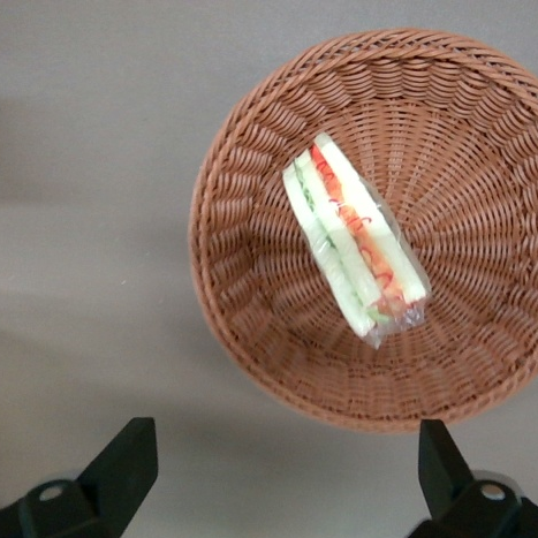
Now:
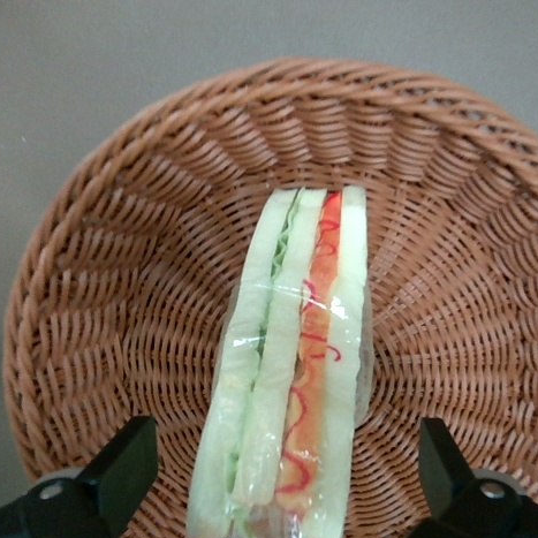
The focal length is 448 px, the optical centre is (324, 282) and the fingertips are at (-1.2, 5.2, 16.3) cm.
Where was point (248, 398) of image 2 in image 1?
[342, 267]
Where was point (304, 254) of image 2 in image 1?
[320, 188]
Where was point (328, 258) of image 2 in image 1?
[332, 180]
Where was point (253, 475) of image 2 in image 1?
[367, 294]
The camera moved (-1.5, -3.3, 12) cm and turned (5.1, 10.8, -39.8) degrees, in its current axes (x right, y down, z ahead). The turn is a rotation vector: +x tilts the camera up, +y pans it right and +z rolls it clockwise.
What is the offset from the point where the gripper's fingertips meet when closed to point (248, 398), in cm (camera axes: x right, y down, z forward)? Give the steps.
Same point in image 1: (342, 267)
Lens distortion: small
With the camera's turn undone = (342, 267) rotated by (-5.1, -10.8, 39.8) degrees = (256, 291)
Shift in y = 291 - 398 = -107 px
Pixels from centre = 291 - 282 = 9 px
Depth = (focal length × move down - pixels from centre × move ahead) / shift = (448 × (-3.3) - 9 × 12) / (-107) = (-1478.4 - 108) / (-107) = -1586.4 / (-107) = 14.8 cm
Right of the camera = (x - centre x) × depth / focal length = (248 - 324) × 14.8 / 448 = -2.5 cm
Down from the camera = (y - centre y) × depth / focal length = (398 - 282) × 14.8 / 448 = 3.8 cm
From the fingertips = (right, down, depth) - fingertips = (-2.5, 3.8, 14.8) - (-1.2, 5.2, 16.3) = (-1.3, -1.4, -1.5) cm
Would the fingertips close on that exact spot? maybe
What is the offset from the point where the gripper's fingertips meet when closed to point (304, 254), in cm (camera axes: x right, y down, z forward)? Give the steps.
Same point in image 1: (320, 188)
Lens distortion: small
With the camera's turn undone = (320, 188) rotated by (-5.1, -10.8, 39.8) degrees = (290, 216)
Shift in y = 216 - 254 = -38 px
Pixels from centre = 216 - 282 = -66 px
Depth = (focal length × move down - pixels from centre × move ahead) / shift = (448 × (-3.3) - (-66) × 12) / (-38) = (-1478.4 - (-792)) / (-38) = -686.4 / (-38) = 18.1 cm
Right of the camera = (x - centre x) × depth / focal length = (304 - 324) × 18.1 / 448 = -0.8 cm
Down from the camera = (y - centre y) × depth / focal length = (254 - 282) × 18.1 / 448 = -1.1 cm
From the fingertips = (right, down, depth) - fingertips = (-0.8, -1.1, 18.1) - (-1.2, 5.2, 16.3) = (0.4, -6.3, 1.8) cm
Would the fingertips close on that exact spot? no
